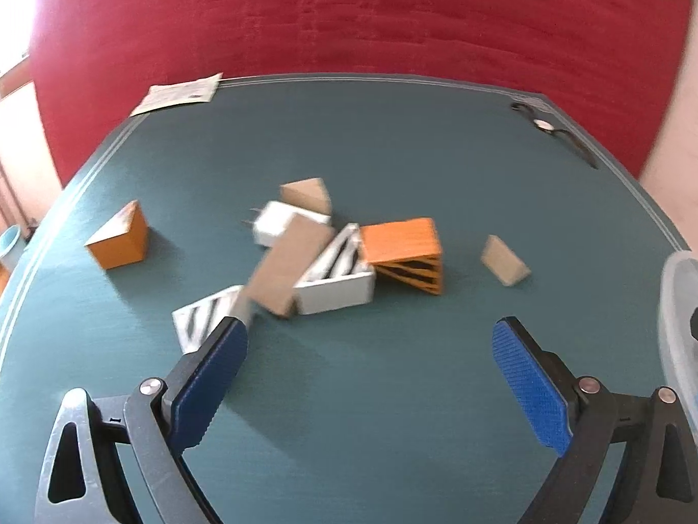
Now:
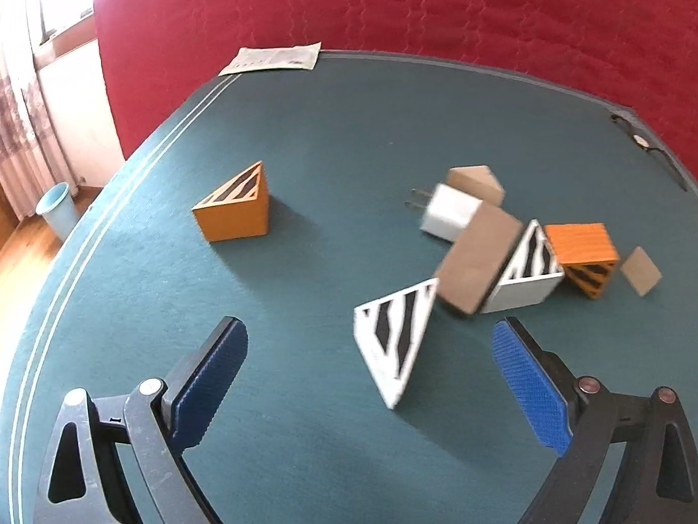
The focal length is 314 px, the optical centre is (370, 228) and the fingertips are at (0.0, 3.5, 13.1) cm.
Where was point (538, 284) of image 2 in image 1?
[343, 285]
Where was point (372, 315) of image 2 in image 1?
[185, 317]
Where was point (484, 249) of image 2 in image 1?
[291, 256]
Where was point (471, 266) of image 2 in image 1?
[279, 272]
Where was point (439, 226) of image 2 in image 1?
[267, 239]
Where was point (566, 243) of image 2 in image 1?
[382, 242]
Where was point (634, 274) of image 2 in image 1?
[496, 263]
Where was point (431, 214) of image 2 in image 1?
[259, 228]
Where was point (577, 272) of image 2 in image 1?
[393, 269]
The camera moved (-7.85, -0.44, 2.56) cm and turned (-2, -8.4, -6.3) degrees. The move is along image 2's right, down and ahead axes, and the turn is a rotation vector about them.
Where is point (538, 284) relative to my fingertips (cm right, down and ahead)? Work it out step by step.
In image 1: (343, 285)
Lens distortion: too large to triangulate
Depth ≈ 14.5 cm
Right of the camera ≈ 8.7 cm
Down from the camera ≈ 2.9 cm
Offset = (right, down, depth) - fingertips = (8.7, 2.9, 14.5) - (0.0, 3.5, 13.1) = (8.7, -0.6, 1.4) cm
Would closing now pinch that exact spot? no
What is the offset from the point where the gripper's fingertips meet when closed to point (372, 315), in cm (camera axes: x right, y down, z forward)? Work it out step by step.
In image 1: (185, 317)
Lens distortion: too large to triangulate
Depth ≈ 12.5 cm
Right of the camera = (x - centre x) · depth / focal length = (372 - 370) · 12.5 / 314 = 0.1 cm
Down from the camera = (y - centre y) · depth / focal length = (315 - 228) · 12.5 / 314 = 3.5 cm
Offset = (right, down, depth) - fingertips = (0.1, 3.5, 12.5) - (0.0, 3.5, 13.1) = (0.1, 0.0, -0.6) cm
Would closing now pinch that exact spot? yes
